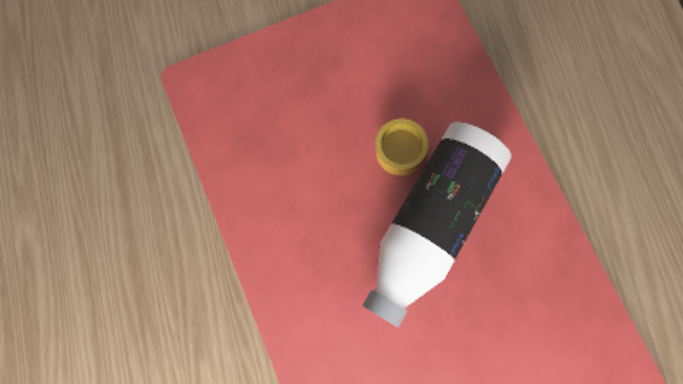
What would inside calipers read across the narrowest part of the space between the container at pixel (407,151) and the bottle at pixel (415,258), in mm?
roughly 5 mm
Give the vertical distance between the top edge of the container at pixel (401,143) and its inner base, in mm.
roughly 16 mm
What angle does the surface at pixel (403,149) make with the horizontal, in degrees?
roughly 0°
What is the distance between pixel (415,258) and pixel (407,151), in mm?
roughly 101 mm
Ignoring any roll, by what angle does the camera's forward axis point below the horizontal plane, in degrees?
roughly 78°
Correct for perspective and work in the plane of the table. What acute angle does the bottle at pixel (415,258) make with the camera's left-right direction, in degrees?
roughly 58°
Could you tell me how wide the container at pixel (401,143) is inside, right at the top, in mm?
roughly 33 mm
